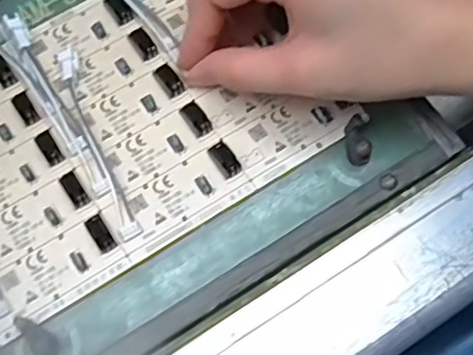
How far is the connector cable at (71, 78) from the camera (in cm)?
28.7
